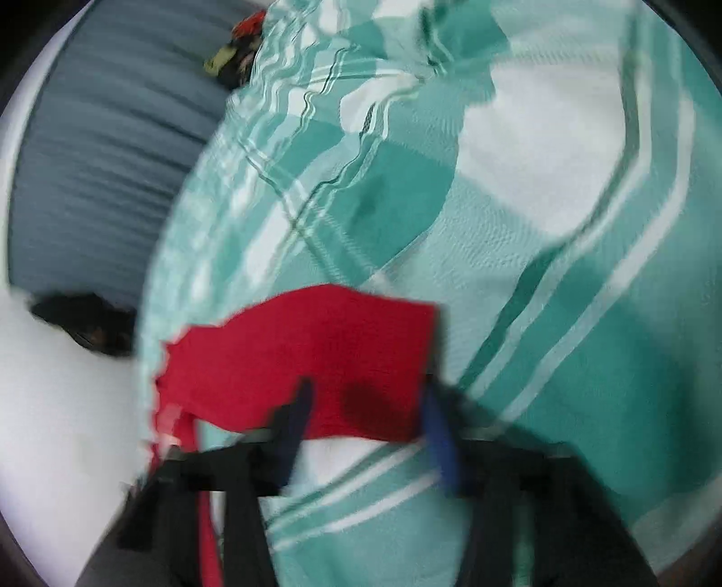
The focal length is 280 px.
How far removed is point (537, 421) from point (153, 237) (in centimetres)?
273.6

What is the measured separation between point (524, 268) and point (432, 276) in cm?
4.2

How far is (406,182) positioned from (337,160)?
8.7 centimetres

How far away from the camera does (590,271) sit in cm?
6.4

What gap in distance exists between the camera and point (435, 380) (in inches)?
4.08

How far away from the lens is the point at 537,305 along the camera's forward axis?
82mm

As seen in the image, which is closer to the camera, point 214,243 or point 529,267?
point 529,267

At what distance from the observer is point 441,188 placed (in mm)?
121

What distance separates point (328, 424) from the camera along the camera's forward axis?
0.409 ft

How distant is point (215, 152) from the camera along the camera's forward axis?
77.0 cm

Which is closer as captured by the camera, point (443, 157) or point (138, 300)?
point (443, 157)

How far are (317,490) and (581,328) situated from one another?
151mm

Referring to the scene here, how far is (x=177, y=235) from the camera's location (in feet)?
2.538

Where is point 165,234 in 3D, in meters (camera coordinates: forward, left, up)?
(1.244, 1.134, 0.430)

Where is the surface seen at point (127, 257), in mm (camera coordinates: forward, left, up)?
(1840, 2192, 482)

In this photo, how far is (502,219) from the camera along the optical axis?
9.3cm

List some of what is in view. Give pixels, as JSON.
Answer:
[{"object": "red sleeve", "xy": [316, 361]}, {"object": "blue-grey curtain", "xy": [90, 136]}]

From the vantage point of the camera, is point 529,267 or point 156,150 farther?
point 156,150
